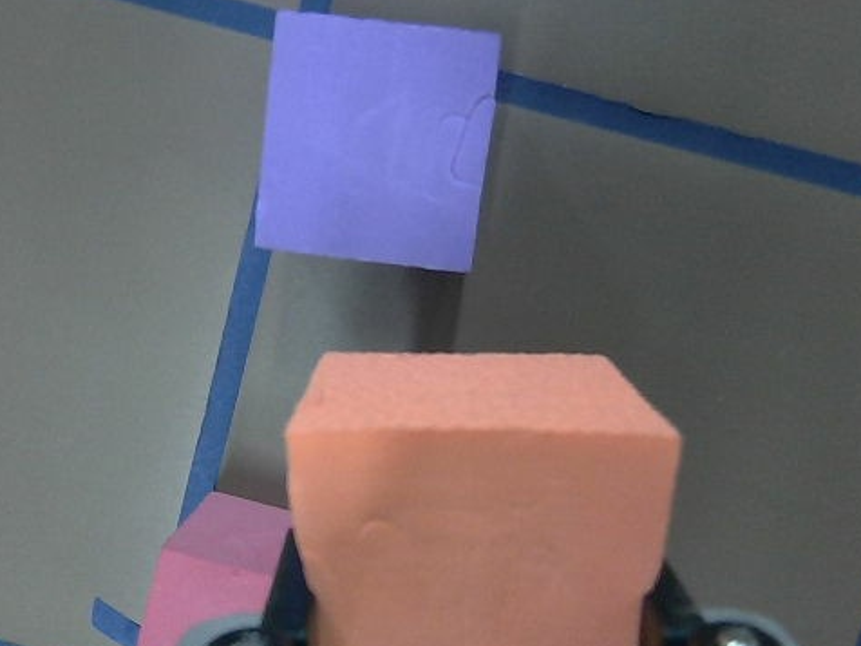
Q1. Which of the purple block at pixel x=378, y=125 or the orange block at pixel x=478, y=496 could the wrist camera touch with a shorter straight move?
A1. The orange block

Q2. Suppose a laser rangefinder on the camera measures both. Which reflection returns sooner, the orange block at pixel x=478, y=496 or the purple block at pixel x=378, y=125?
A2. The orange block

